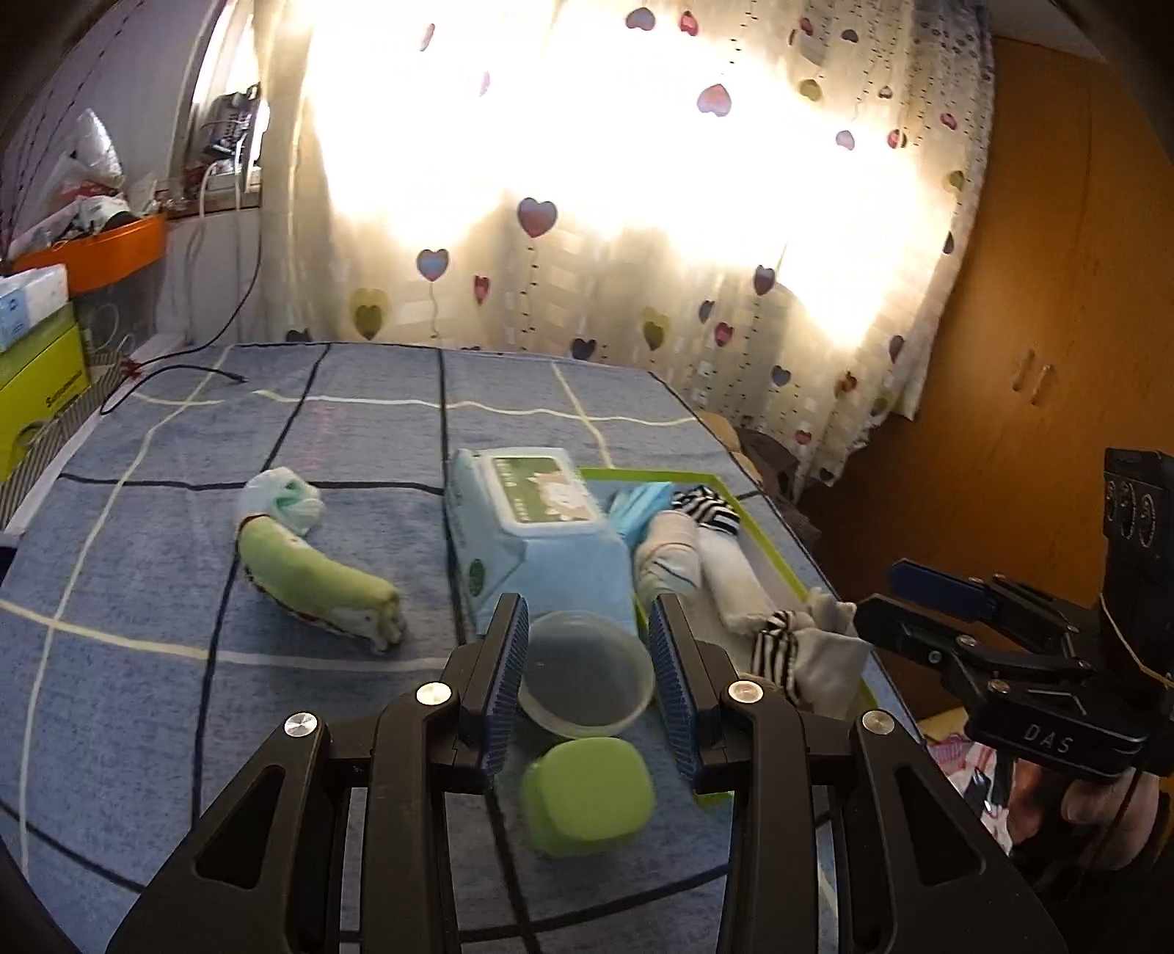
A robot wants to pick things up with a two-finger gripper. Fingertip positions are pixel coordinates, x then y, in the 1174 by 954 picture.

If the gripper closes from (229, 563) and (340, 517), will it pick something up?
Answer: Yes

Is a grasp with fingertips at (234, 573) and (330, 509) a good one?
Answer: Yes

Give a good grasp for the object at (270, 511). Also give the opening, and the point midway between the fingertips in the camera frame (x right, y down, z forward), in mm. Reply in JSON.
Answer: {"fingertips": [[218, 585], [336, 550]], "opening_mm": 86, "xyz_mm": [-192, 47, 233]}

